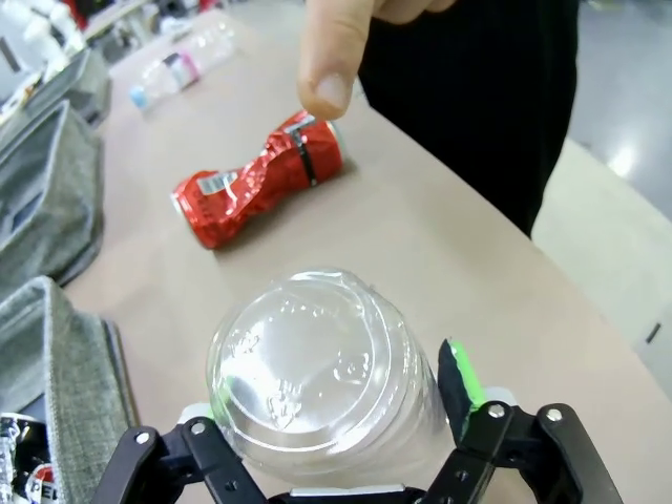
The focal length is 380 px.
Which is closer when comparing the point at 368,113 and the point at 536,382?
the point at 536,382

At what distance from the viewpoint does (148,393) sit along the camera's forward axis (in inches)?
8.64

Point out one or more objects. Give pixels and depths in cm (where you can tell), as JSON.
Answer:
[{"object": "blue cap", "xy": [138, 97], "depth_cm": 45.1}, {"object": "dented red can", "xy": [258, 182], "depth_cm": 25.0}, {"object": "clear plastic cup", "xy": [315, 362]}]

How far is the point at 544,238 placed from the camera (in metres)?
1.169

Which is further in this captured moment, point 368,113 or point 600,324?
point 368,113

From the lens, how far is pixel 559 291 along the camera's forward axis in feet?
0.615

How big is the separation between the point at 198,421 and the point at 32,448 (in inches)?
7.41

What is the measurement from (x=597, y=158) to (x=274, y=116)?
4.784 ft

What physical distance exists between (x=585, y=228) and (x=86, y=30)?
2.606 meters

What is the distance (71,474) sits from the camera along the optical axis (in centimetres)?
12.6

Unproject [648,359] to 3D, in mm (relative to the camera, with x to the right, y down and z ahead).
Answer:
(945, 294, 847)

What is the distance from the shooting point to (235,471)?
80 mm

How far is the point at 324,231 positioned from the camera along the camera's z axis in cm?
25.6

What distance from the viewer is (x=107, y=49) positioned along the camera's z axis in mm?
1792

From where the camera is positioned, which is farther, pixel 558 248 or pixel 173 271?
pixel 558 248

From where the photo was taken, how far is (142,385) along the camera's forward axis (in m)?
0.224

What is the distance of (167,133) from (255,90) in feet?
0.387

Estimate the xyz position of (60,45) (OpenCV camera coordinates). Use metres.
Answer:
(-1.588, -1.252, 1.542)
